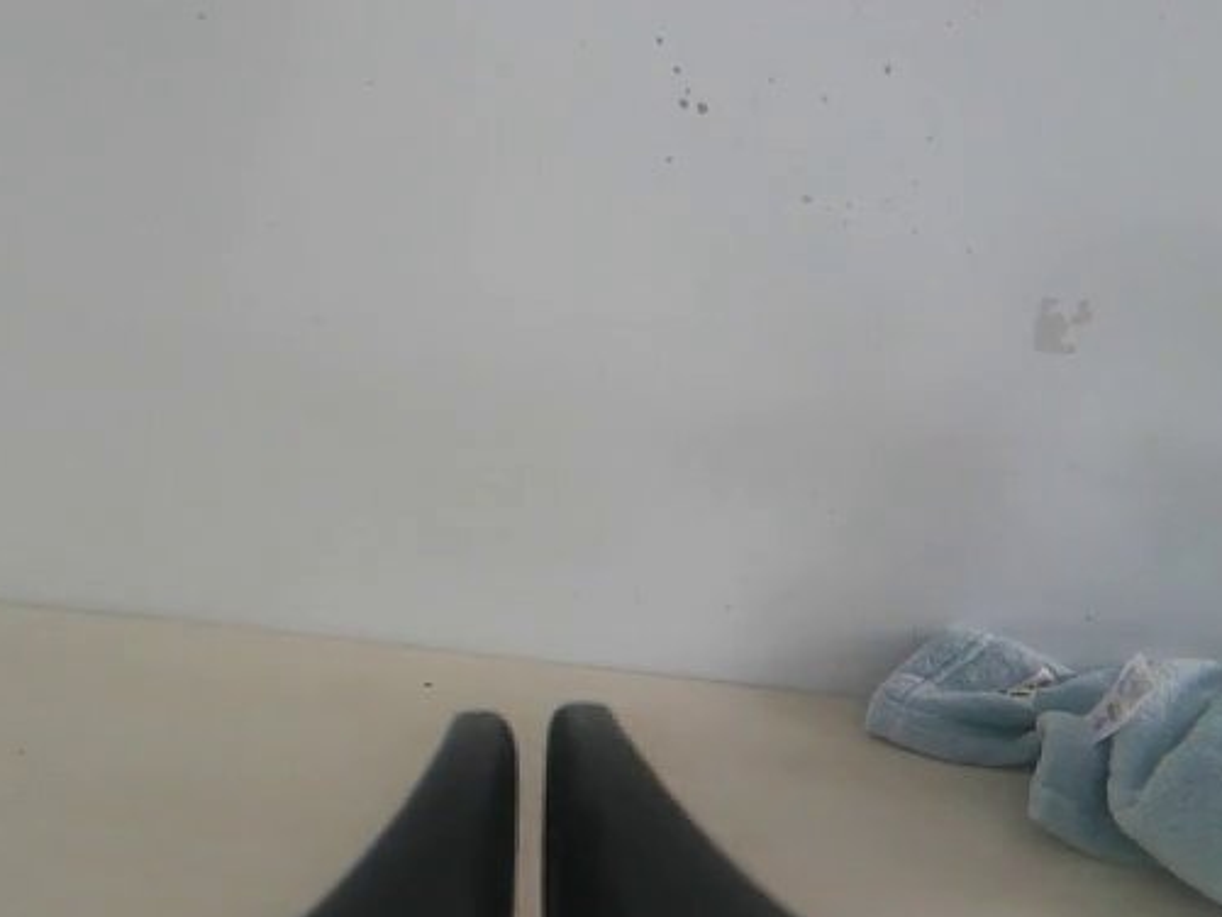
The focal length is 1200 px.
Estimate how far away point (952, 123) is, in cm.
63.2
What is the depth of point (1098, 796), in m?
0.58
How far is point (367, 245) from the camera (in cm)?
64.8
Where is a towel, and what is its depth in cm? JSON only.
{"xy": [1171, 762], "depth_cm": 54.3}
